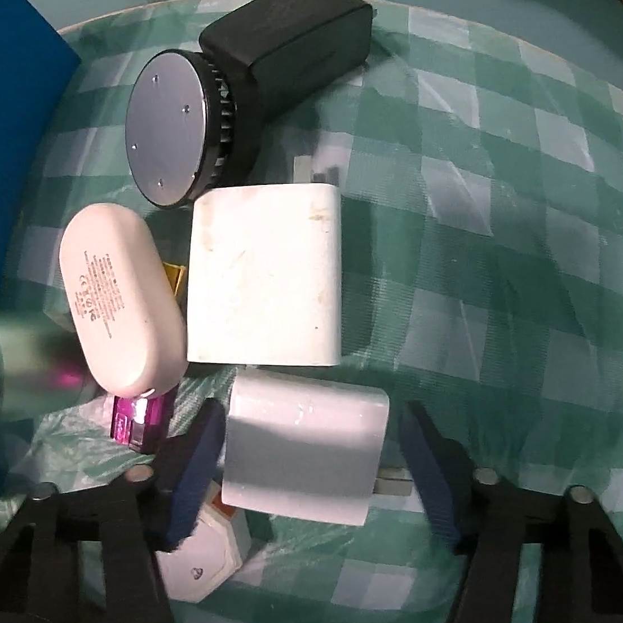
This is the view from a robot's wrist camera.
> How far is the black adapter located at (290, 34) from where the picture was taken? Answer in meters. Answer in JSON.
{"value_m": 0.10}
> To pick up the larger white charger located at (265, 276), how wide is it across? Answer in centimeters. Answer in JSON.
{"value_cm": 5}
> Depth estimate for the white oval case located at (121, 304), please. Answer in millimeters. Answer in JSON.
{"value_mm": 97}
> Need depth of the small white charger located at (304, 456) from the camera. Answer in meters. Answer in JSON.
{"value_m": 0.10}
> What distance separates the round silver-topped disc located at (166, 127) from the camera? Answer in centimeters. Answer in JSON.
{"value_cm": 10}
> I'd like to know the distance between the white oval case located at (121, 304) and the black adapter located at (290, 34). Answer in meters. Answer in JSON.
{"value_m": 0.11}
